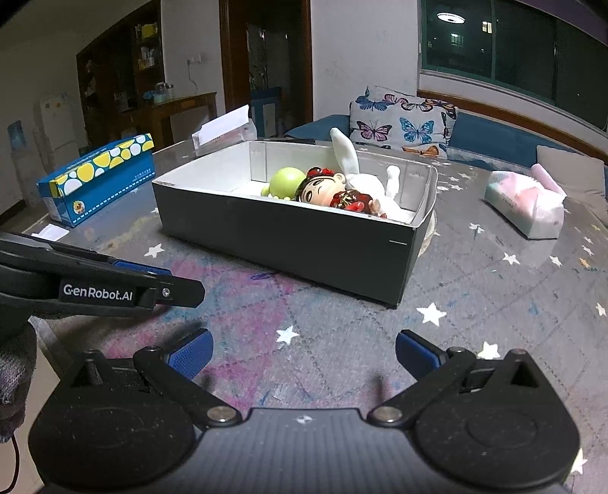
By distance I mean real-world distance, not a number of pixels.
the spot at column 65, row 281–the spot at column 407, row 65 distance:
2.20 meters.
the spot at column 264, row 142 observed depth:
0.40 meters.
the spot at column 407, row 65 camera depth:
1.55 meters.
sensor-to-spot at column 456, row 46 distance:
1.68 meters.
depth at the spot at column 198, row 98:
2.10 meters.
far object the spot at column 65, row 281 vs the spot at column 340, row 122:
The spot at column 340, row 122.
